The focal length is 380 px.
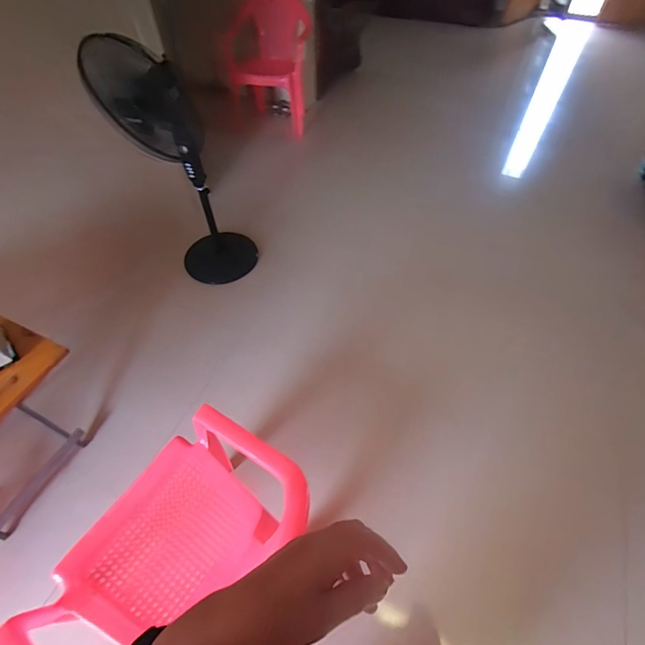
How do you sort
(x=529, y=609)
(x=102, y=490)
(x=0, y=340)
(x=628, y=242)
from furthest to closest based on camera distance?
(x=628, y=242) > (x=102, y=490) > (x=529, y=609) > (x=0, y=340)

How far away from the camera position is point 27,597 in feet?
4.095

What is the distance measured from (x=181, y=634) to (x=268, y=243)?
6.594 ft

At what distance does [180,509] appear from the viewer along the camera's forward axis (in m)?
0.991

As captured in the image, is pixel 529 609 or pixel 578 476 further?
pixel 578 476

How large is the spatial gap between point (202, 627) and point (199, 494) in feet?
2.663

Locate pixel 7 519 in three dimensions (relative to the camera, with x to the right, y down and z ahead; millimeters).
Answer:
(-1067, 667, 1281)

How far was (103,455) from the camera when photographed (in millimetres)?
1473

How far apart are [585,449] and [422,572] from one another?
1.022 m

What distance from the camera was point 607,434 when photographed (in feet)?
5.555

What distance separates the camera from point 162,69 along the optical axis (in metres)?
1.335

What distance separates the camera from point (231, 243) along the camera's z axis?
2.056 meters

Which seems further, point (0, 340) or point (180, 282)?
point (180, 282)

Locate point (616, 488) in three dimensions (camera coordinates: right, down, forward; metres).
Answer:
(1.278, 0.724, 1.643)

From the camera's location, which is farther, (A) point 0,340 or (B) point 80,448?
(B) point 80,448

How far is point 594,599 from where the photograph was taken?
3.897 feet

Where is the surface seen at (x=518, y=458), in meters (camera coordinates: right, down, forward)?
(0.909, 0.633, 1.754)

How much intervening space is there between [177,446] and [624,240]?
233.1 centimetres

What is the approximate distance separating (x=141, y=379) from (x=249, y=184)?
123.8 centimetres

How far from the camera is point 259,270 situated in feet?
6.849

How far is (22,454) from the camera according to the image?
1.536m

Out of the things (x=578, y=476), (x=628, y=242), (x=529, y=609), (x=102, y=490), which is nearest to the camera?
(x=529, y=609)

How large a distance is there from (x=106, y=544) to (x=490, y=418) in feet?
5.191
